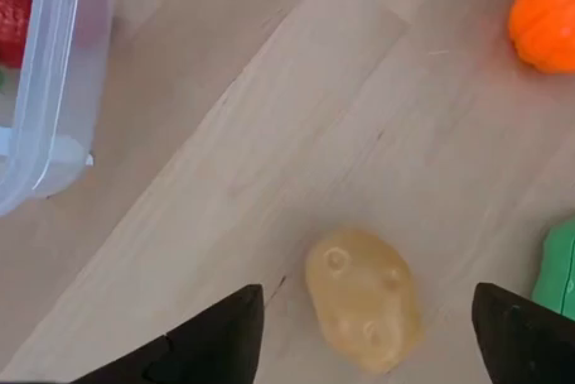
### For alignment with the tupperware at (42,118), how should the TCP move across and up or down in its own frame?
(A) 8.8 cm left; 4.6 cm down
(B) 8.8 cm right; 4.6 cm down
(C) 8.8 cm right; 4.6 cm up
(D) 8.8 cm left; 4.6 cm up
D

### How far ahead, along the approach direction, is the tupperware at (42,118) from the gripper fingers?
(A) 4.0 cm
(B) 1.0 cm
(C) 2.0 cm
C

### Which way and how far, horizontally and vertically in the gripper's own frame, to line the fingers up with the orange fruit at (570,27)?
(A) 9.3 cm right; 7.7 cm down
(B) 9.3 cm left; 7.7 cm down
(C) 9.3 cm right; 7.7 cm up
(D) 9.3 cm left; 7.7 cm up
C

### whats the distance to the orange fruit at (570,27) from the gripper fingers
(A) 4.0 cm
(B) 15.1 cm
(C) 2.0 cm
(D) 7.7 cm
B

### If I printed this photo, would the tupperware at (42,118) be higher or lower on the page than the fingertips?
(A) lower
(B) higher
B

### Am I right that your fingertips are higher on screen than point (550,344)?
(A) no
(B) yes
B

